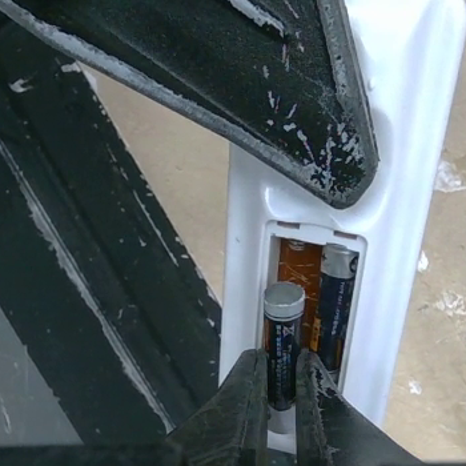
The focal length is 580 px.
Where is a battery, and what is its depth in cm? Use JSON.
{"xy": [282, 292], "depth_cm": 13.0}
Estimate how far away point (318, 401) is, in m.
0.10
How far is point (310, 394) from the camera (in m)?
0.11
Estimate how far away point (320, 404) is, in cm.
10.2
